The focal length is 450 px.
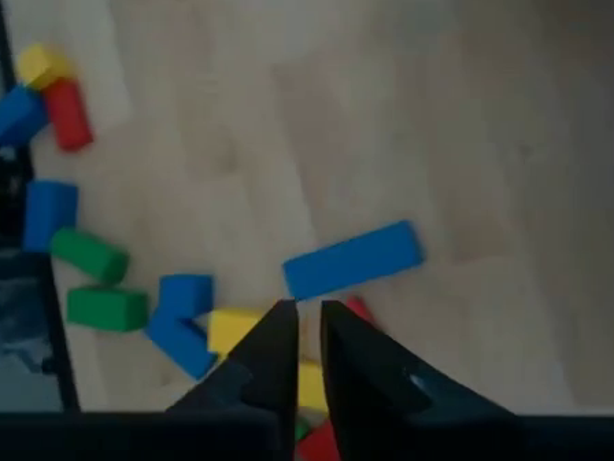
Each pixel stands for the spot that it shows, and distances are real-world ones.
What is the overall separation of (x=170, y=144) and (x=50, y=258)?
159 mm

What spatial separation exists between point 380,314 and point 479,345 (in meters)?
0.06

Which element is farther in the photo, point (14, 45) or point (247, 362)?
point (14, 45)

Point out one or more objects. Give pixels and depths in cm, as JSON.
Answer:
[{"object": "yellow block", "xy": [233, 327], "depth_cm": 30.8}, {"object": "long blue block", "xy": [352, 258], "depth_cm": 30.0}]

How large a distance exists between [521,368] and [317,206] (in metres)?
0.17

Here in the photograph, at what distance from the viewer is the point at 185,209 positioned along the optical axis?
13.76 inches

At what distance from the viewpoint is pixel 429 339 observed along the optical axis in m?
0.30

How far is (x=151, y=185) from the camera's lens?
359mm

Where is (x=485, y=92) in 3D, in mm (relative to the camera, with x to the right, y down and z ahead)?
(113, -88, 294)

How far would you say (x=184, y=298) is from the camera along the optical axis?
32.3 centimetres

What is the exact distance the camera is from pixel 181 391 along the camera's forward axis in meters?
0.35

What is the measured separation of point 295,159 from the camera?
32.6cm

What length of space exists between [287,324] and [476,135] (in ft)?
0.82

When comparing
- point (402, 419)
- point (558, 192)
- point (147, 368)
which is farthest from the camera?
point (147, 368)

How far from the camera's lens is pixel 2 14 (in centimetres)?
40.8

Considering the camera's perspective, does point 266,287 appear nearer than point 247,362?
No

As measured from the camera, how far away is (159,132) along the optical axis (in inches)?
14.05

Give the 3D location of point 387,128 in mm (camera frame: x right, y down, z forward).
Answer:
(54, -69, 310)
